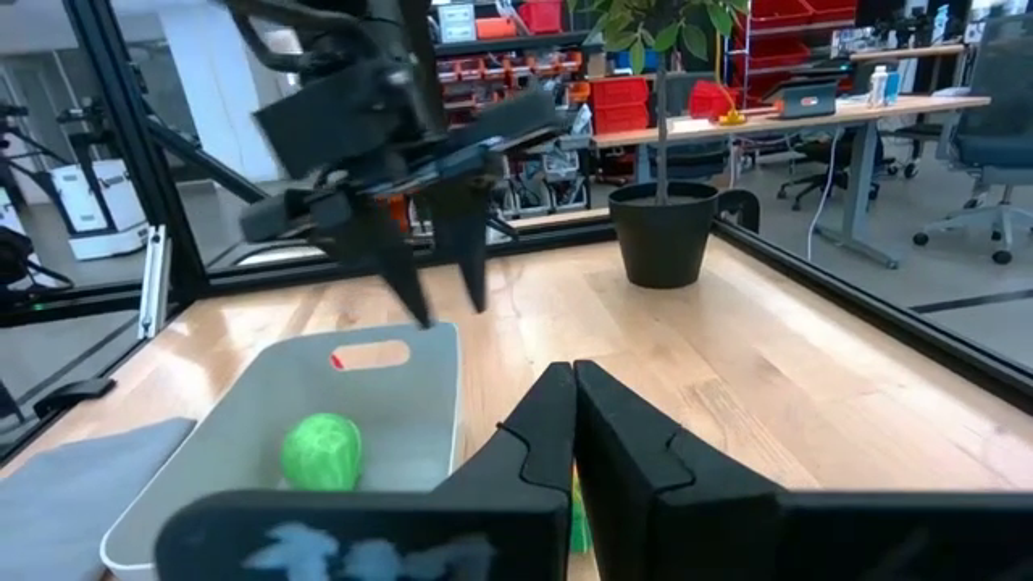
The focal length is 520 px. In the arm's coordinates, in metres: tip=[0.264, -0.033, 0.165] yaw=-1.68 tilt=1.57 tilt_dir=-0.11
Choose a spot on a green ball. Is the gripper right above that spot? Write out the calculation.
Green ball: at (320, 452)
Going straight down, the gripper lands: below the image
Gap right in the image ≈ -0.144 m
Gap up in the image ≈ 0.159 m
Image right, in the arm's axes = (cos(yaw), sin(yaw)) = (cos(-1.68), sin(-1.68)) = (-0.109, -0.994)
Image up, in the arm's axes = (-sin(yaw), cos(yaw)) = (0.994, -0.109)
Move = gap right · image right + gap up · image up = -0.144 · (-0.109, -0.994) + 0.159 · (0.994, -0.109) = (0.174, 0.126) m
Target = tip + move = (0.264, -0.033) + (0.174, 0.126) = (0.438, 0.093) m
Distance to move = √(0.174² + 0.126²) = 0.215 m
Lined up (within 0.02 m)? 0.215 ≥ 0.02, so no
